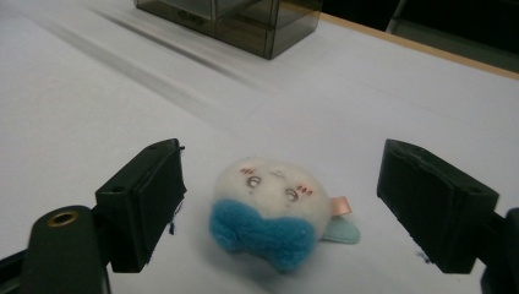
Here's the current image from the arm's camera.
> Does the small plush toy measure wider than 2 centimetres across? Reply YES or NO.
YES
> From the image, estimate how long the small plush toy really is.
~8.8 centimetres
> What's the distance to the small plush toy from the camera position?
~13.5 centimetres
